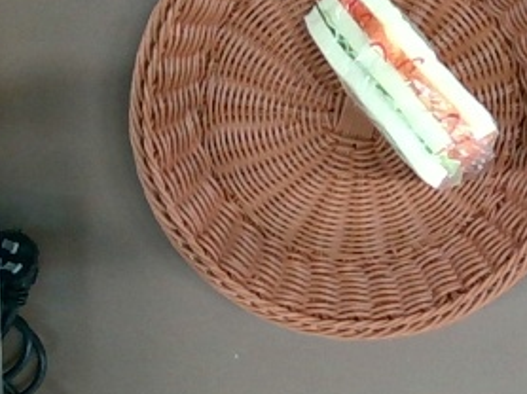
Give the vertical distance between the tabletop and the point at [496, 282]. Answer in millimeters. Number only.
60
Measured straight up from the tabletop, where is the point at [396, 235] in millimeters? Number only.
16
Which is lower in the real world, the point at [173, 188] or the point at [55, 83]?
point at [55, 83]
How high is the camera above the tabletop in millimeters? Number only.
517
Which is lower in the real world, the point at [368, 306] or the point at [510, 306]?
point at [510, 306]
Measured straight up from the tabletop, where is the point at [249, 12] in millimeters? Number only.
18
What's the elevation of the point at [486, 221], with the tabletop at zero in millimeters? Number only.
25
